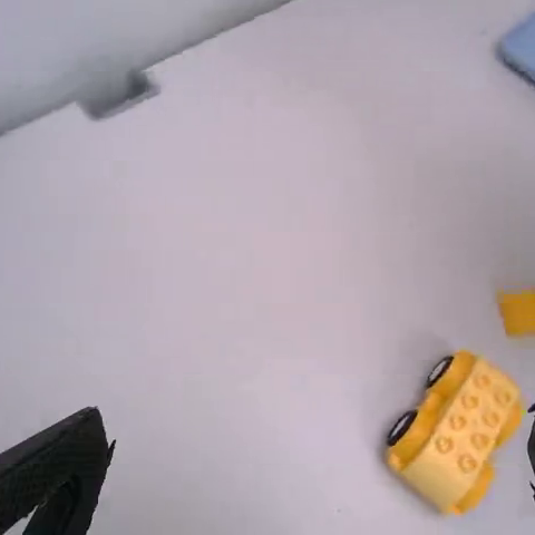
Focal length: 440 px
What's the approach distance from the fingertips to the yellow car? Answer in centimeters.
10.9 centimeters.
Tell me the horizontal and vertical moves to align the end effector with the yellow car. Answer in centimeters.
7.2 centimeters right, then 12.5 centimeters down.
